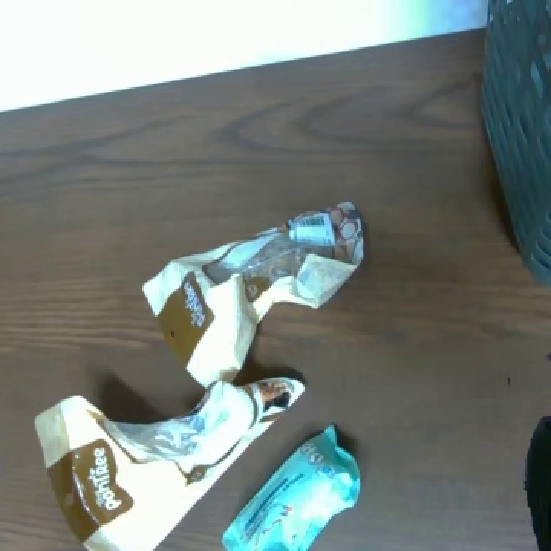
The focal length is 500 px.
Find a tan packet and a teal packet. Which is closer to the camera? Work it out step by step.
Tan packet: at (218, 288), depth ~ 43.2 cm
Teal packet: at (309, 490), depth ~ 35.6 cm
Compare the depths: 35.6 < 43.2
Closer to the camera: teal packet
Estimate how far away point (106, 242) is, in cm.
55.7
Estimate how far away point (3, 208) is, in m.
0.623
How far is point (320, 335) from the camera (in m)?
0.451
